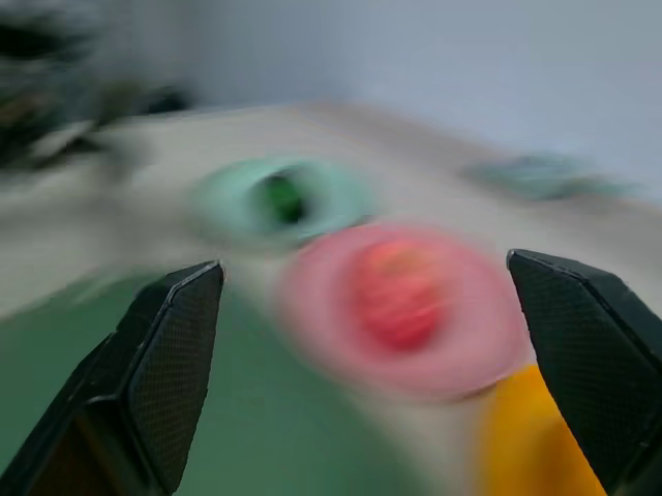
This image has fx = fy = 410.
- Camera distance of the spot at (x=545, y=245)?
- 429 mm
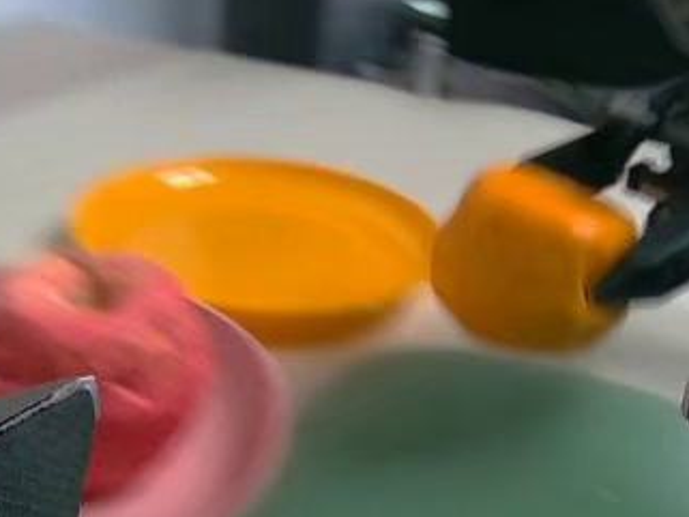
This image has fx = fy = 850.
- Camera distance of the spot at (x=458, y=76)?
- 953 mm
